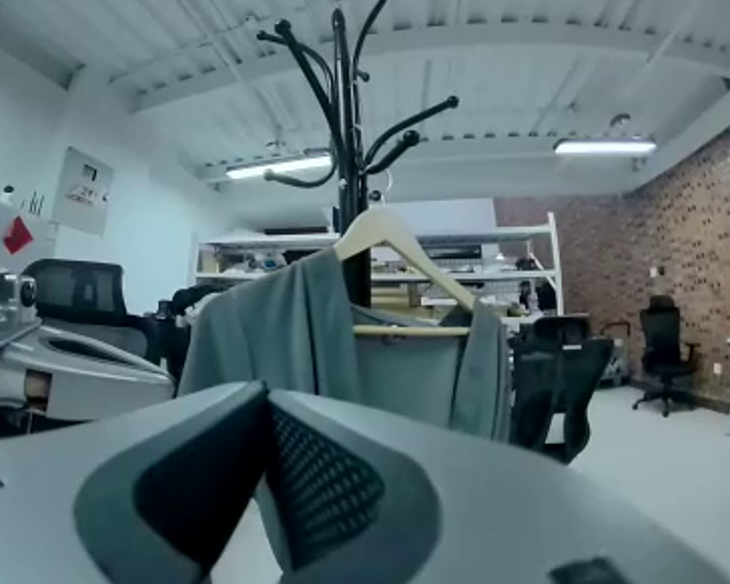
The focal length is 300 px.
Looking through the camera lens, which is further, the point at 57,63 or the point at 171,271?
the point at 171,271

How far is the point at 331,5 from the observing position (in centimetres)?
130.8

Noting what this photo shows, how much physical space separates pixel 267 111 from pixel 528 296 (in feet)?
10.285

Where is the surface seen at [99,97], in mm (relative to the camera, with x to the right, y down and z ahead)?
(-1916, -1455, 1366)

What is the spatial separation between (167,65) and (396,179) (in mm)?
2675

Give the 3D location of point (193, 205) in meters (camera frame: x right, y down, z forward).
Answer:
(-1.939, -0.976, 2.976)

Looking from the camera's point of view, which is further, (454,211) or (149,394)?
(454,211)

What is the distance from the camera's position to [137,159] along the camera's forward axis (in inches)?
73.96

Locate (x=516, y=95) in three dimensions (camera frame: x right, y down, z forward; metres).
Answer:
(1.405, -1.579, 2.292)

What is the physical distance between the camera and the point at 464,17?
1483mm

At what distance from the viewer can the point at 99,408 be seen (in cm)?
10.8

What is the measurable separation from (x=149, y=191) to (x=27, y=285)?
9.636 feet

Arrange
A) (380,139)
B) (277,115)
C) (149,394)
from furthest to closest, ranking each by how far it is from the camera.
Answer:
(277,115) > (380,139) > (149,394)

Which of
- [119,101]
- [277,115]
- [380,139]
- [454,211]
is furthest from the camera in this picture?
[454,211]

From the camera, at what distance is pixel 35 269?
0.488m

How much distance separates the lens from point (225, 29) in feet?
4.308

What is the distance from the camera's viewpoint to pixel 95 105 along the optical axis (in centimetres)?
135.1

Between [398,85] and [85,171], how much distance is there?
251.8 cm

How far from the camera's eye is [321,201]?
11.964 ft

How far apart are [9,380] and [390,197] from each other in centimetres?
365.1

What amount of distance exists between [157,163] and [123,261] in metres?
1.188

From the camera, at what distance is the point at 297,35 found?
1.501 metres

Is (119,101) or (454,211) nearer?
(119,101)
